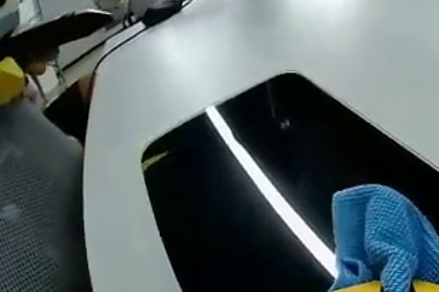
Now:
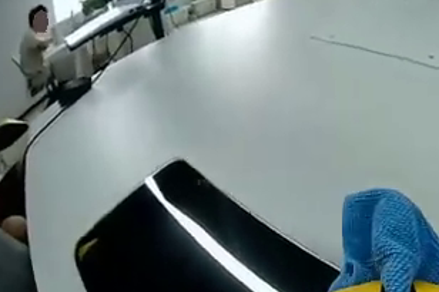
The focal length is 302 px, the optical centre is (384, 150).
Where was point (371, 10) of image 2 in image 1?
out of view
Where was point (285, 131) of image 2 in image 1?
[397, 65]
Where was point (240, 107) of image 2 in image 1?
[345, 38]
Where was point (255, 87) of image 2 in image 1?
[362, 23]
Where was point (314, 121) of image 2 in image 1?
[428, 61]
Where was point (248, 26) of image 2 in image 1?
out of view
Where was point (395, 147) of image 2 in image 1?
out of view
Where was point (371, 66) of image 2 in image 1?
out of view
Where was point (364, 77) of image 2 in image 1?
out of view
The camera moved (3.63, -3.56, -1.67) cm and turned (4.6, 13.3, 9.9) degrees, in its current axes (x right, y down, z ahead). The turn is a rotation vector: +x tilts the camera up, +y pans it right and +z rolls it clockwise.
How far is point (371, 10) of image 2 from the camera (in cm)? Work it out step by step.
In image 1: out of view, so can't triangulate
Estimated depth ~ 72.8 cm
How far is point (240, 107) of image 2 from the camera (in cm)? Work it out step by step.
In image 1: (345, 38)
Lens distortion: too large to triangulate
Estimated depth ~ 33.4 cm
